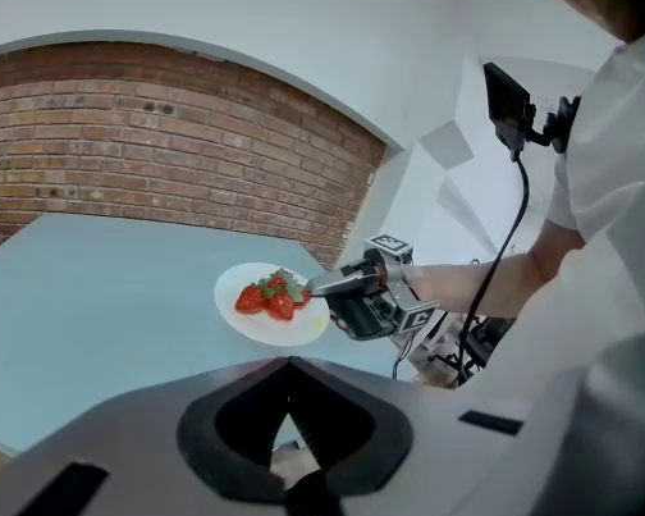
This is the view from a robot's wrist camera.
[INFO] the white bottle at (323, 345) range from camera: Not in view.
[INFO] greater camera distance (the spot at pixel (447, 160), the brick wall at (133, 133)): The spot at pixel (447, 160).
